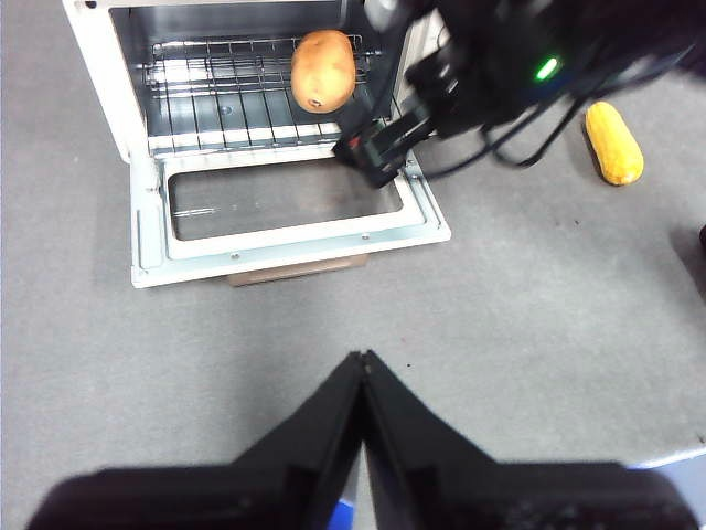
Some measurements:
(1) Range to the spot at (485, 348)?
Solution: Close to 18.7in.
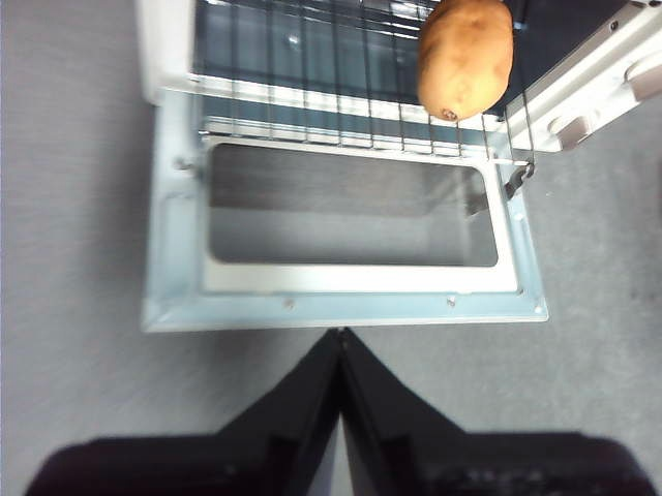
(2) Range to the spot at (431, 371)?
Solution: Close to 14.8in.
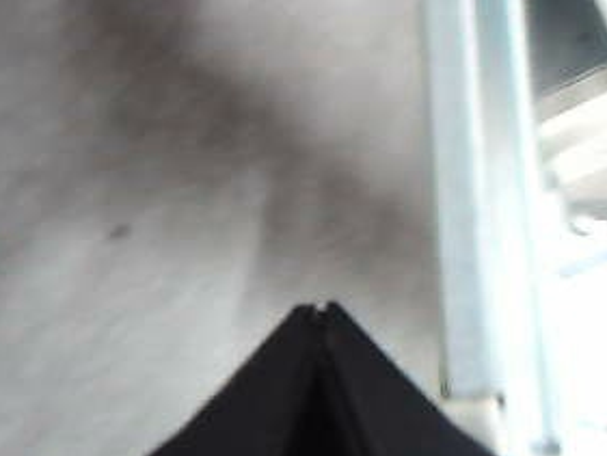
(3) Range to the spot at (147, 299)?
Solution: Close to 7.4in.
